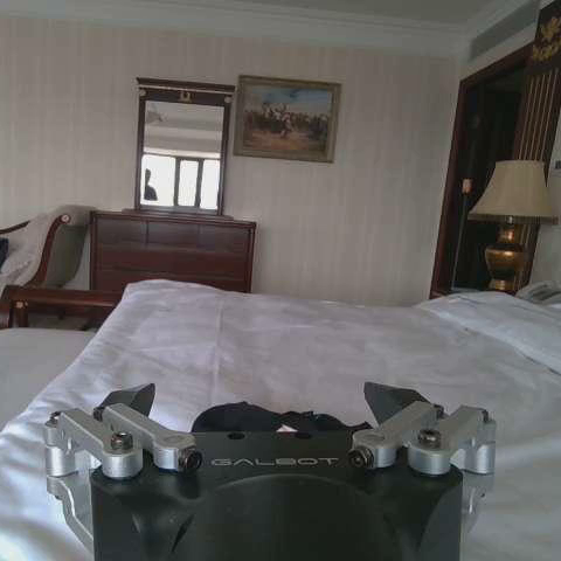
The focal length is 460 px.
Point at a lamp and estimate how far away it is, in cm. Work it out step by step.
Position in the image: (516, 201)
Edge pixels: (487, 264), (543, 163)
Size in the image = √((543 - 487)² + (264 - 163)²) = 115 px
Actual size ≈ 59.2 cm
Depth = focal length × actual size / size in the image = 460 × 59.2 / 115 = 236.8 cm
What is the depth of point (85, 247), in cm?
350.4
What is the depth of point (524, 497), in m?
0.557
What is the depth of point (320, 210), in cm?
376.9
